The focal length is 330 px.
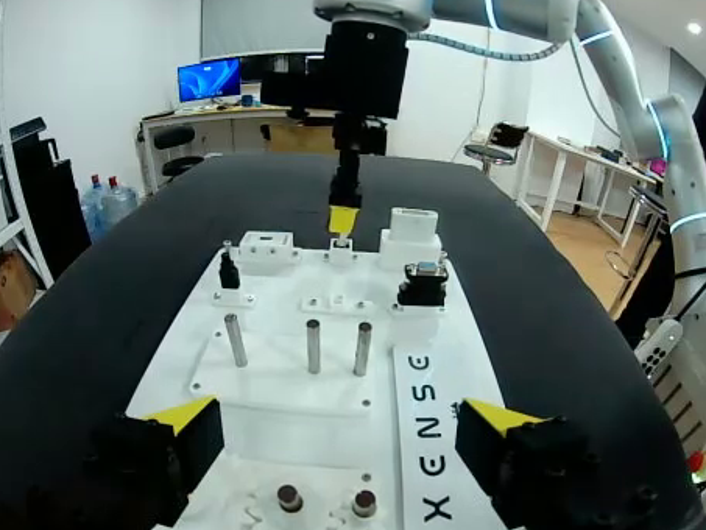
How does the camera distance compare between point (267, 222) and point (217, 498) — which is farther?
point (267, 222)

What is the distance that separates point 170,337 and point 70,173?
1711mm

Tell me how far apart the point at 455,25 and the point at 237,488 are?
126.15 inches

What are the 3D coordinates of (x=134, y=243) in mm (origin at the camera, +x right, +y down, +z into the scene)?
(-291, -32, 370)

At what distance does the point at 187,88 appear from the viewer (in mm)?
2479

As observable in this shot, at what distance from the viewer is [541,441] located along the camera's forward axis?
0.064 m

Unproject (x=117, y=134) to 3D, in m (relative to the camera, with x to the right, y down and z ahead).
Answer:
(-1.781, -1.035, 1.900)

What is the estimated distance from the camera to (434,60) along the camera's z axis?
2425mm

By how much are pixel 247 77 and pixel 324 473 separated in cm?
343.3

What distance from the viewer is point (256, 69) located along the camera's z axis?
2.733m

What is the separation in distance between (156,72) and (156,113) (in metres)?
0.388

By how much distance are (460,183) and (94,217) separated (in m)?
1.984

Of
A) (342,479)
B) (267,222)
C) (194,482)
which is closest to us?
(194,482)

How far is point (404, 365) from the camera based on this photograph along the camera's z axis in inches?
8.69

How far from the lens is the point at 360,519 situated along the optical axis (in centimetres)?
10.6

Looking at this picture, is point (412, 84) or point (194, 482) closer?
point (194, 482)

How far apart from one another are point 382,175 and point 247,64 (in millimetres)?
2946

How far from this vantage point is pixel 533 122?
217.9 centimetres

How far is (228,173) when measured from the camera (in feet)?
2.078

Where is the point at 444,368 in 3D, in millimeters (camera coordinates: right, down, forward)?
(66, 73, 220)

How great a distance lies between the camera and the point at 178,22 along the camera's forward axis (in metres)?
2.161

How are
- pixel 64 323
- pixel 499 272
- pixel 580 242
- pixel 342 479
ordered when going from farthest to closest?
pixel 580 242
pixel 499 272
pixel 64 323
pixel 342 479

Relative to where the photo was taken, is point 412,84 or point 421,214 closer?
point 421,214
